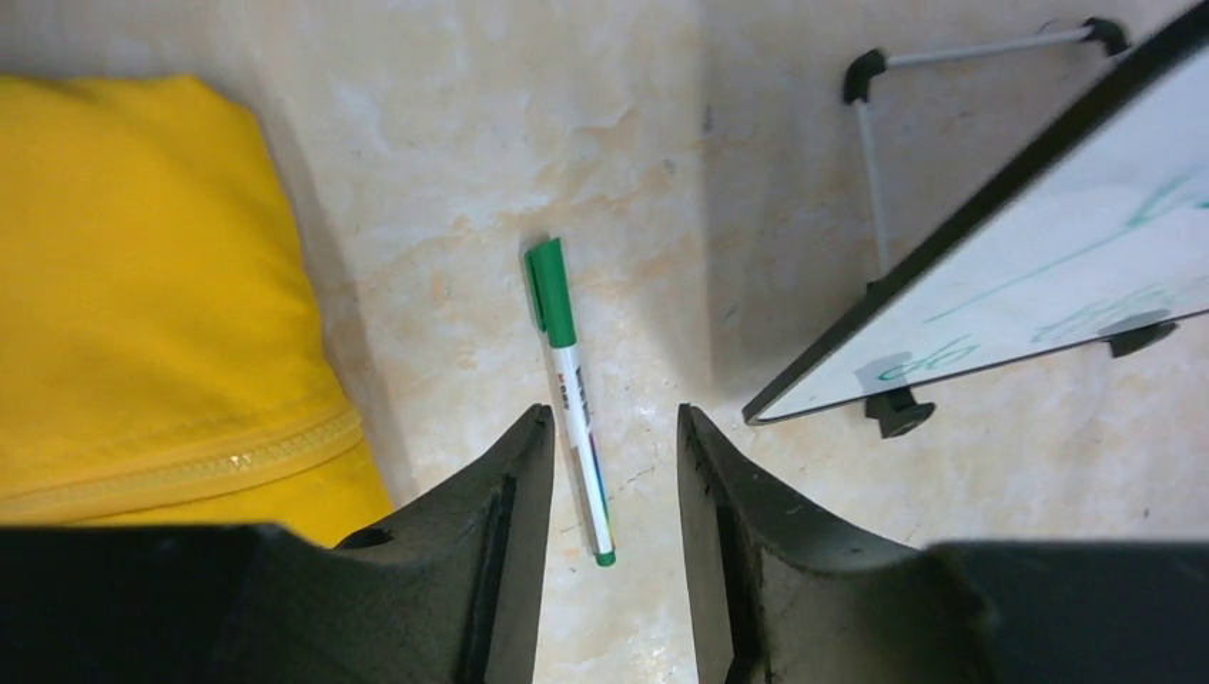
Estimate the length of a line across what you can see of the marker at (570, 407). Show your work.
Actual size: about 14.0 cm
Edge pixels: (541, 244), (599, 564)
Size in the image = sqrt((599 - 541)^2 + (564 - 244)^2) = 325 px
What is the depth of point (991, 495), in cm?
34.4
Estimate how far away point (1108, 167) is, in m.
0.115
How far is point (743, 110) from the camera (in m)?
0.259
